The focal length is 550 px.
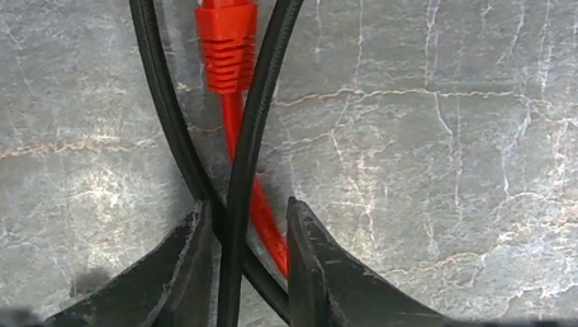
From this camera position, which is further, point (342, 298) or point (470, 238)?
point (470, 238)

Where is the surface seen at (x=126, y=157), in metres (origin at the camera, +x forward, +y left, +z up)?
(0.148, 0.045, 0.002)

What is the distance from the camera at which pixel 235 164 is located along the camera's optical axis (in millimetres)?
142

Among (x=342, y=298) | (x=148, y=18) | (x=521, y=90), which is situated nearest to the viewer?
(x=342, y=298)

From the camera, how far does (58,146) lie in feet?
0.474

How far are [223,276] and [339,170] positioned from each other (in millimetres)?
44

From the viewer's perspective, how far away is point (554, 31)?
0.153 m

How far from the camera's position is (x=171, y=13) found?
0.455 feet

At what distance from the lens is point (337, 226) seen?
0.161 meters

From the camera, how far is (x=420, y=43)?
0.149 m

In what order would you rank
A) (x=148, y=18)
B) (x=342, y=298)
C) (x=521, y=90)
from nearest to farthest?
(x=342, y=298), (x=148, y=18), (x=521, y=90)

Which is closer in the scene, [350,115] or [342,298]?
[342,298]

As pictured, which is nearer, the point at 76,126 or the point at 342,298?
the point at 342,298

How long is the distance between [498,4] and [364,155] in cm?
5.4

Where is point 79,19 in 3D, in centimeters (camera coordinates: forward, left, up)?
(13.6, 5.4, 3.7)

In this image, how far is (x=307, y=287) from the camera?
0.090m

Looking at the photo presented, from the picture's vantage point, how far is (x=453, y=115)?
0.511 ft

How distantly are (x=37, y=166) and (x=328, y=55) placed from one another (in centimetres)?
8.4

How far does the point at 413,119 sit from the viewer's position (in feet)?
0.508

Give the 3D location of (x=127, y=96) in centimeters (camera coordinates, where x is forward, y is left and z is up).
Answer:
(14.3, 4.3, 1.8)

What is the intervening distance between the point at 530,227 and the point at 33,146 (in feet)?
0.474

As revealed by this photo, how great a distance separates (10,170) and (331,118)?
88mm
